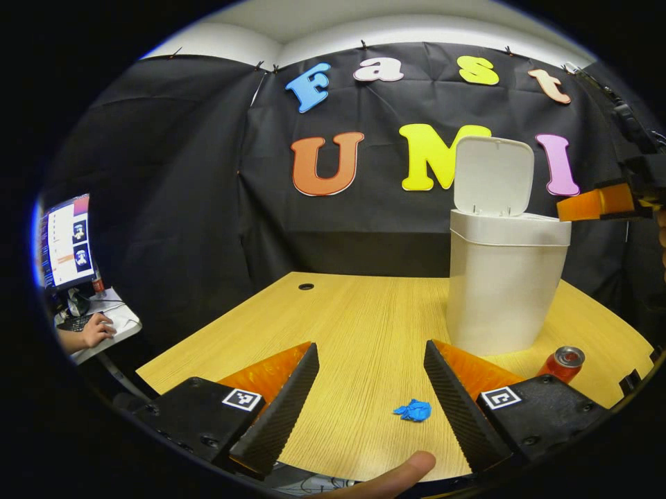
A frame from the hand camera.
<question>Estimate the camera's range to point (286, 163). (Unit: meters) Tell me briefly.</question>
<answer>Point (286, 163) has a depth from the camera of 0.844 m.</answer>
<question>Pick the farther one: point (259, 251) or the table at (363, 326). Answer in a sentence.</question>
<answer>Between point (259, 251) and the table at (363, 326), the greater distance from the camera belongs to point (259, 251).</answer>
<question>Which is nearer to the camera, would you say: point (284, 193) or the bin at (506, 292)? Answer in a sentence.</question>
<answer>In the depth comparison of point (284, 193) and the bin at (506, 292), the closer one is the bin at (506, 292).</answer>
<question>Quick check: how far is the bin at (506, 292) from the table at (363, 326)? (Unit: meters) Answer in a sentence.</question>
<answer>Taking depth into account, the bin at (506, 292) and the table at (363, 326) are 0.286 m apart.</answer>
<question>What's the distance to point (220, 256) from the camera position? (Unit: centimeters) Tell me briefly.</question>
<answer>Along the camera's viewing axis, point (220, 256) is 84.4 cm out.</answer>
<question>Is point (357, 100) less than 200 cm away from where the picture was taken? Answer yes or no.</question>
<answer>Yes.</answer>
